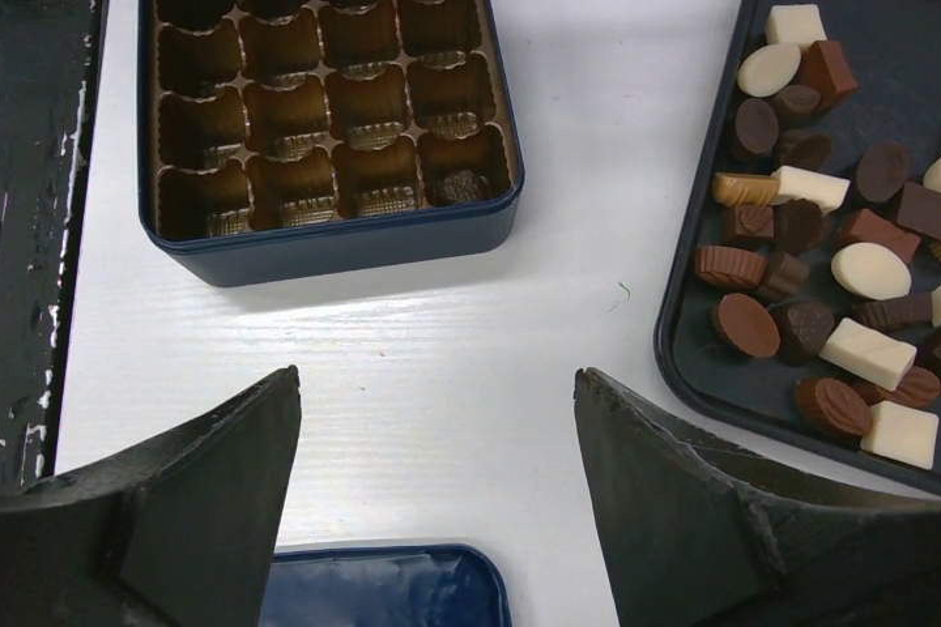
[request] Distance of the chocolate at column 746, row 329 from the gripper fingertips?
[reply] 0.209m
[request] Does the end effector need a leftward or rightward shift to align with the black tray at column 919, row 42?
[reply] right
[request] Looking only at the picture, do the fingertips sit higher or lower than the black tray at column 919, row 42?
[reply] lower
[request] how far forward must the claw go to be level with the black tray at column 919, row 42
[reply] 0.269m
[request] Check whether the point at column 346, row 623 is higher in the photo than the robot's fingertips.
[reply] no
